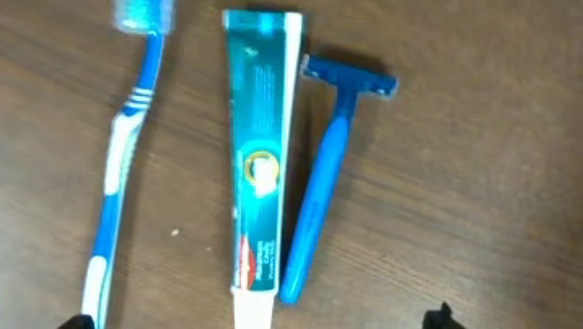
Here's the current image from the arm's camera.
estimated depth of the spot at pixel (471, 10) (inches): 9.5
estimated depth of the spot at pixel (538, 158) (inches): 9.9
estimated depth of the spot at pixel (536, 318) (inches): 10.4
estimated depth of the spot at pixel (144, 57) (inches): 9.4
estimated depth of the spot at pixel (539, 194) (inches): 10.0
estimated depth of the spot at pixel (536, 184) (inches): 10.0
